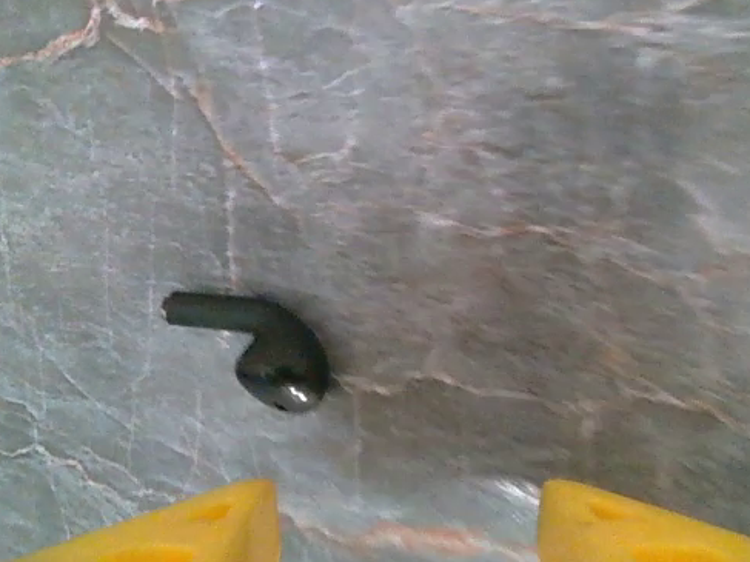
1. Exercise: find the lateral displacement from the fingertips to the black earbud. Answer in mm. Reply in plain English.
26 mm to the left.
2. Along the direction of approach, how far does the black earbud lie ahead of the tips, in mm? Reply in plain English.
17 mm or so.
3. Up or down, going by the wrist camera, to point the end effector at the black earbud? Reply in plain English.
The answer is up.
